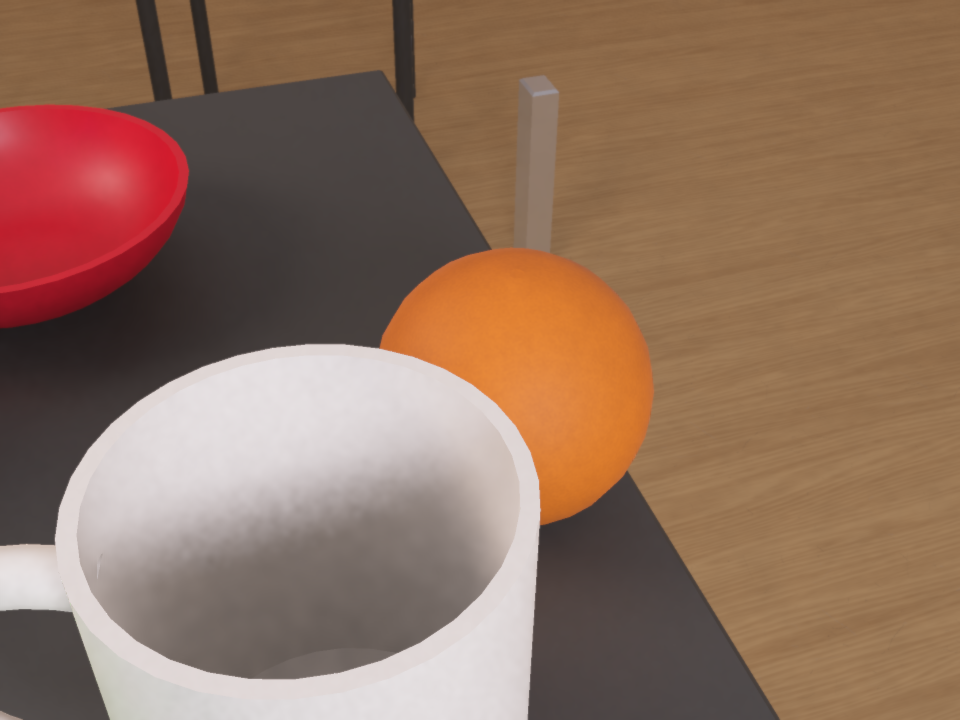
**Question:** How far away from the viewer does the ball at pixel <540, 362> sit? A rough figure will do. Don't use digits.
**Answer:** Twenty-four centimetres

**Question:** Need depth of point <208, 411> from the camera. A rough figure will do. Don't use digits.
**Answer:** Twenty centimetres

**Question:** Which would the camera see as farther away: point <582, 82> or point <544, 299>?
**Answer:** Point <582, 82>

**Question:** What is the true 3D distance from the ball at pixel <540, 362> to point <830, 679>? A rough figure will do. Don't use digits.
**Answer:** One hundred ten centimetres

